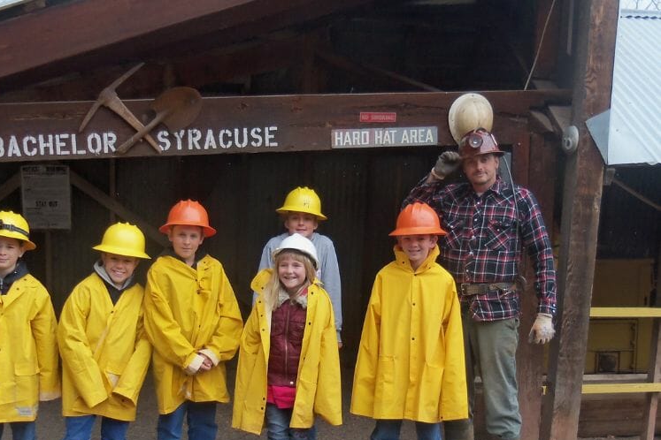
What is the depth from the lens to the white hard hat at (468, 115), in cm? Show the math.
Opposite edges: (460, 95), (460, 144)
True size across the line of sight ~ 31.1 cm
Size in pixels = 144 - 95 = 49 px
Focal length ~ 660 px
Depth = focal length * true size / size in pixels = 660 * 31.1 / 49 = 418.9 cm
